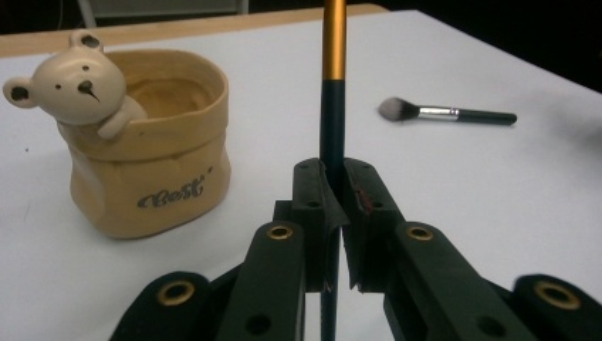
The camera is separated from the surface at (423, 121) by 30.6 cm.
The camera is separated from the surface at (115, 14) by 134.6 cm.
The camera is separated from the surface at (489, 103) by 36.0 cm.
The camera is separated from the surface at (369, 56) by 40.1 cm.
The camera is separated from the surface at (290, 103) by 29.0 cm.
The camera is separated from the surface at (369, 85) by 34.1 cm.
